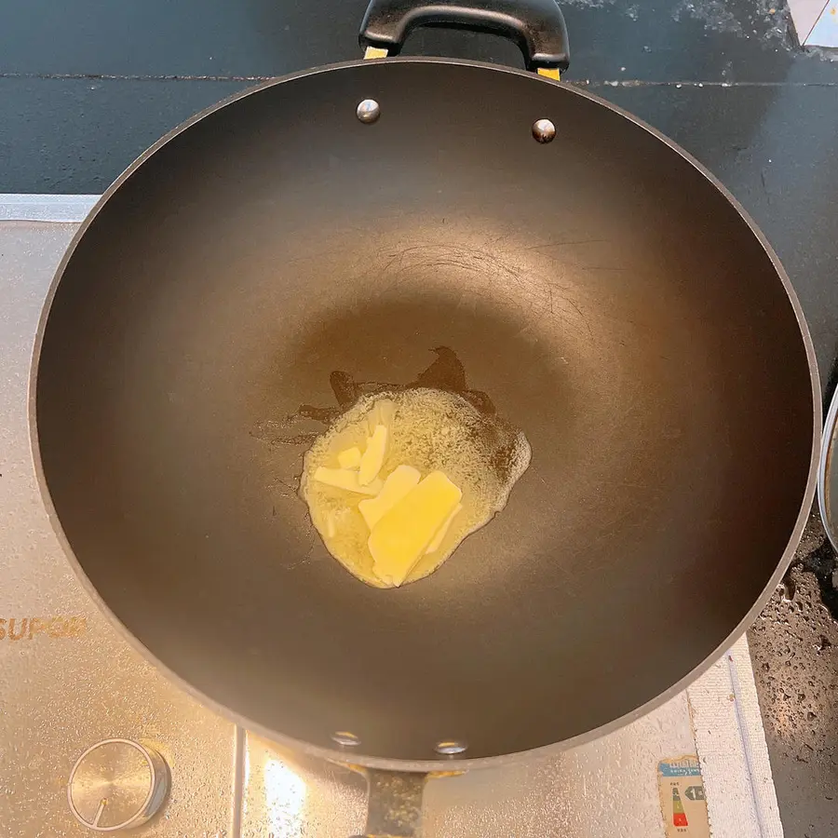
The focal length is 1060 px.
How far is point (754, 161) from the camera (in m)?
0.604
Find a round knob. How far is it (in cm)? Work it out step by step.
Position in the image: (116, 785)
Endpoints: (70, 807), (165, 763)
Apparent size = sqrt((165 - 70)**2 + (807 - 763)**2) = 105 px
Actual size ~ 4.2 cm
Depth = focal length * actual size / apparent size = 1060 * 4.2 / 105 = 42.4 cm
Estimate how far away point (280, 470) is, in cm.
49.6
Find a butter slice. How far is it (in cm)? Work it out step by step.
Position in the image: (412, 527)
Endpoints: (376, 575), (447, 478)
Apparent size = sqrt((447 - 376)**2 + (575 - 478)**2) = 120 px
Actual size ~ 5.5 cm
Depth = focal length * actual size / apparent size = 1060 * 5.5 / 120 = 48.6 cm
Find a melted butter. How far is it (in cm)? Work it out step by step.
Position in the image: (424, 451)
Endpoints: (308, 508), (520, 432)
Apparent size = sqrt((520 - 308)**2 + (508 - 432)**2) = 225 px
Actual size ~ 10.9 cm
Depth = focal length * actual size / apparent size = 1060 * 10.9 / 225 = 51.4 cm
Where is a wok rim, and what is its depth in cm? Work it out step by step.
Position in the image: (385, 760)
Endpoints: (33, 380), (804, 520)
Apparent size = sqrt((804 - 33)**2 + (520 - 380)**2) = 784 px
Actual size ~ 29.3 cm
Depth = focal length * actual size / apparent size = 1060 * 29.3 / 784 = 39.6 cm
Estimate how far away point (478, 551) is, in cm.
49.1
